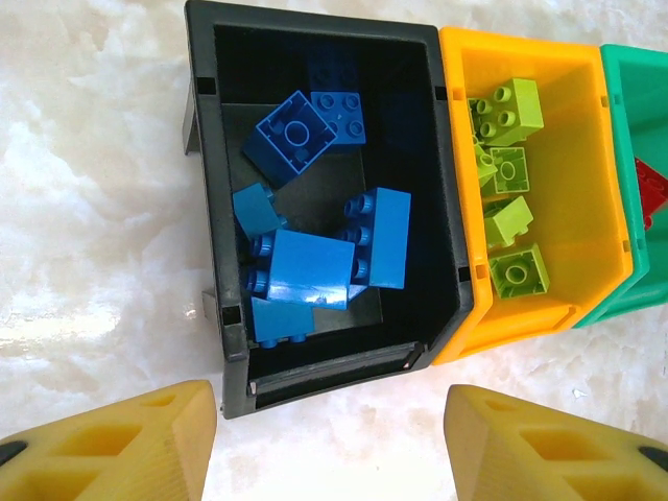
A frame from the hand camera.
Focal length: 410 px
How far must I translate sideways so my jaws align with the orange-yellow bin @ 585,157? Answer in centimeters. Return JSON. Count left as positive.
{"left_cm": -15.9}
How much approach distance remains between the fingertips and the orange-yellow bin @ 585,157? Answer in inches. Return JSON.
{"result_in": 7.4}
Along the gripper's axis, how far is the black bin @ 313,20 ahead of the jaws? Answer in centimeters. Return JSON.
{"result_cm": 13.6}
